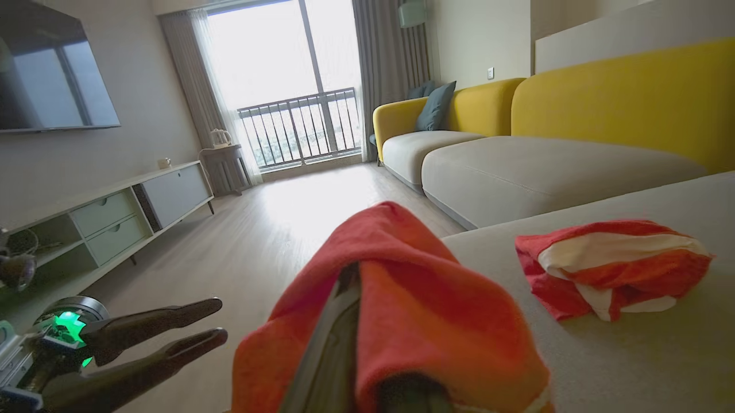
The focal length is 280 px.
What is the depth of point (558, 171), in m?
0.84
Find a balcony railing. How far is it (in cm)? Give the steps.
Position in the image: (302, 129)
Edge pixels: (295, 98), (308, 162)
Apparent size = √((308 - 295)² + (162 - 98)²) = 65 px
Actual size ≈ 80.8 cm
Depth = focal length · actual size / apparent size = 280 · 80.8 / 65 = 348.1 cm
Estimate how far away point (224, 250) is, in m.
1.71
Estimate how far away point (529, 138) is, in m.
1.33
